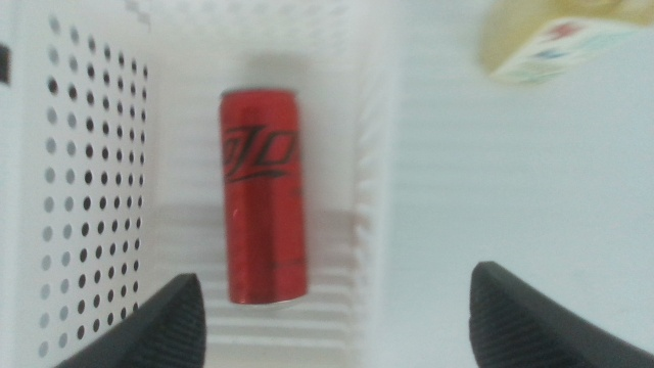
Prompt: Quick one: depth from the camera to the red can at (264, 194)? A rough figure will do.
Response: Estimated at 0.27 meters.

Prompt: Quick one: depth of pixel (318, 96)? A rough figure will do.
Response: Estimated at 0.34 meters.

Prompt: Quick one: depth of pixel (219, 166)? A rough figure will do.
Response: Estimated at 0.34 meters.

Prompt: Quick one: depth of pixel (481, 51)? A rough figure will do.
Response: Estimated at 0.35 meters.

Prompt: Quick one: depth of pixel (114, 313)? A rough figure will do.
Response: Estimated at 0.29 meters.

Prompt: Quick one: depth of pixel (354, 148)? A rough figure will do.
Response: Estimated at 0.34 meters.

